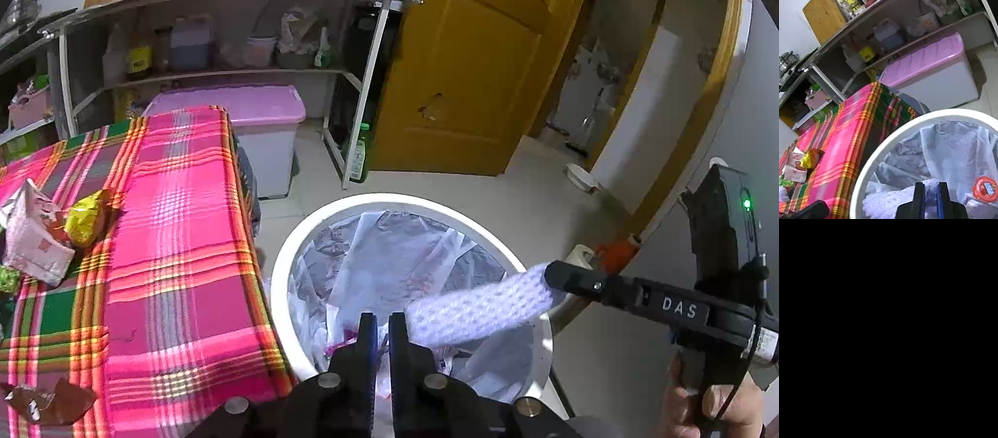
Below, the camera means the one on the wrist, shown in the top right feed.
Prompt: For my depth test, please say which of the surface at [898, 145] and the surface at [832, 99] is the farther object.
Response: the surface at [832, 99]

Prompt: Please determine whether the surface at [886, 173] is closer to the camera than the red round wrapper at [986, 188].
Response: no

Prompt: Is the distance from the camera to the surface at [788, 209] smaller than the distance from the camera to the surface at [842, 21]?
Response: yes

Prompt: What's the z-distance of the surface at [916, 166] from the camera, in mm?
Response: 322 mm

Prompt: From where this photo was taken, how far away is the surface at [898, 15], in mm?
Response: 1190 mm

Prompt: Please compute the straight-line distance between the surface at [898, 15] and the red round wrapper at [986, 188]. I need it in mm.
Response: 1231 mm

